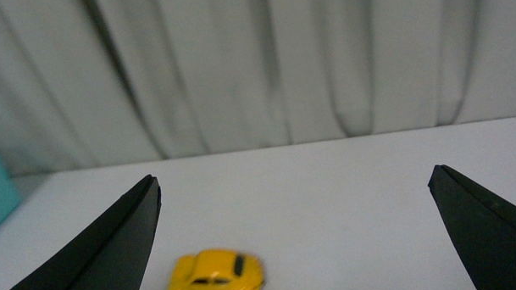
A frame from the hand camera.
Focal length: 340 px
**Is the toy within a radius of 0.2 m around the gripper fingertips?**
No

